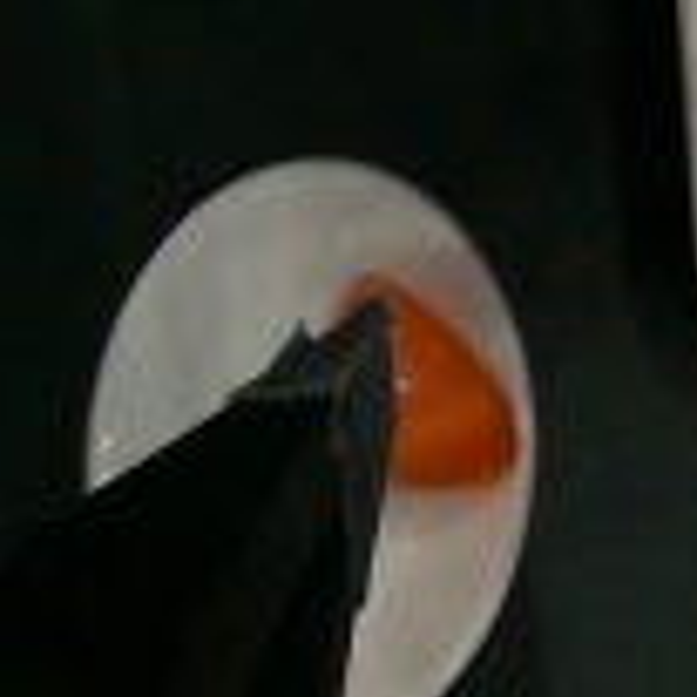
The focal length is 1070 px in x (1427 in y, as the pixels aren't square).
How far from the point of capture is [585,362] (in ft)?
0.790

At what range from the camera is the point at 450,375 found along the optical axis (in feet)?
0.753

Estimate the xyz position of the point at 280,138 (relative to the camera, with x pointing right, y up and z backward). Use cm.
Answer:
(-1.6, 3.8, -25.7)

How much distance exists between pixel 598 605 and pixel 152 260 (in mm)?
116

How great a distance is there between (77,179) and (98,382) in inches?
1.47

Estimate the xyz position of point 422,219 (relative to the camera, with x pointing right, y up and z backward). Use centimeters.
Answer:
(1.7, 2.2, -24.4)

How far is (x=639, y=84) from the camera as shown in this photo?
24.4 centimetres

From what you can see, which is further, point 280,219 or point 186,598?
point 280,219

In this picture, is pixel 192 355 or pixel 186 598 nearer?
pixel 186 598

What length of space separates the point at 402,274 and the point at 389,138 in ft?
0.085

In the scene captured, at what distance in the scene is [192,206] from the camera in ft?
0.848

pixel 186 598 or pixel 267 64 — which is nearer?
pixel 186 598

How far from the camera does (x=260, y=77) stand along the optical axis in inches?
10.21

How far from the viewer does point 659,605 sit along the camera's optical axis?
0.233 m

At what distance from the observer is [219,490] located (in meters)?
0.099

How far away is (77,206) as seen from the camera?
26.3 centimetres

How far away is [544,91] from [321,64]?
5.4cm
